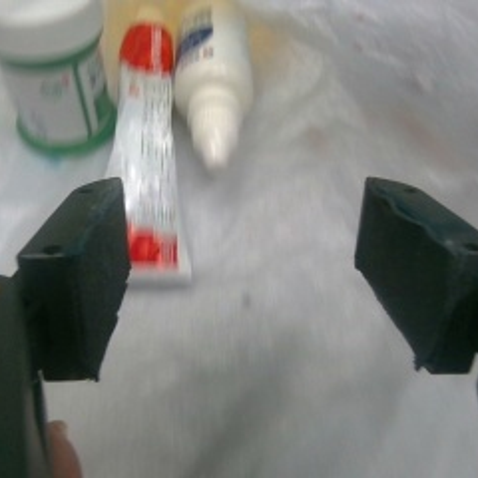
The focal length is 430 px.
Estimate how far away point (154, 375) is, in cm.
12.3
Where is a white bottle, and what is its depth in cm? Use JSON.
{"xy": [214, 76], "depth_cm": 16.6}
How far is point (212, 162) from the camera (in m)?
0.156
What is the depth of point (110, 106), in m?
0.166
